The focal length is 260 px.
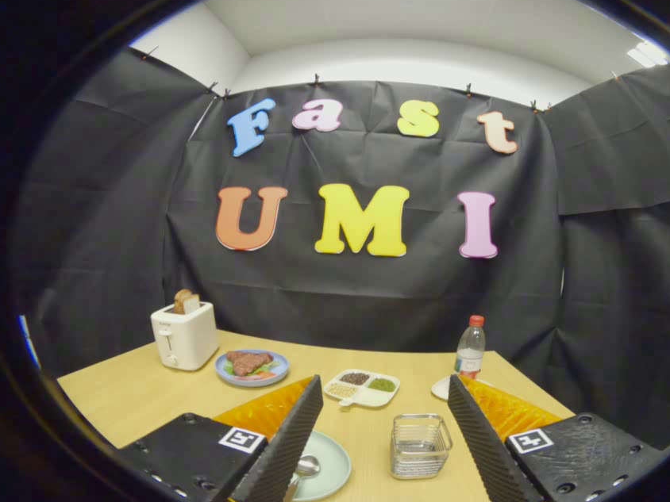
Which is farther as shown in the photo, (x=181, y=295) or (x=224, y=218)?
(x=224, y=218)

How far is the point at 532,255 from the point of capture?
827 millimetres

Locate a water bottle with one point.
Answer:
(470, 348)

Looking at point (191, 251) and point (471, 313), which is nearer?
point (471, 313)

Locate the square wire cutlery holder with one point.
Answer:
(421, 446)

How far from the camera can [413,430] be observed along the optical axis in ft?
0.862

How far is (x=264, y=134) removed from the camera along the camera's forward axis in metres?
1.091

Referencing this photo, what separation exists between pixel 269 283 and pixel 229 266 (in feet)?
0.657

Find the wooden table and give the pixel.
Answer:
[117,396]

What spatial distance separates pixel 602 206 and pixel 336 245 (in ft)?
3.571

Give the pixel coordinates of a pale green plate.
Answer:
(330, 468)

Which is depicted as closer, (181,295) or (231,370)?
(231,370)

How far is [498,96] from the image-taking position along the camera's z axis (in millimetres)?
983

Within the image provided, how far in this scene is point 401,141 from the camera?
1.010 m

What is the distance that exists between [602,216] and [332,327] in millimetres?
1194

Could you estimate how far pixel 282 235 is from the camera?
1.004 meters

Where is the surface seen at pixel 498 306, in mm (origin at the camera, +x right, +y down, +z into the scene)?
(651, 256, 855)

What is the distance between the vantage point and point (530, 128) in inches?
34.52

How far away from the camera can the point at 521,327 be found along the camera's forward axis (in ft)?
2.637

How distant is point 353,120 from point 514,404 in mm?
1254

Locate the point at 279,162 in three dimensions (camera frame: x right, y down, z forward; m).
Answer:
(-0.261, -0.441, 1.054)
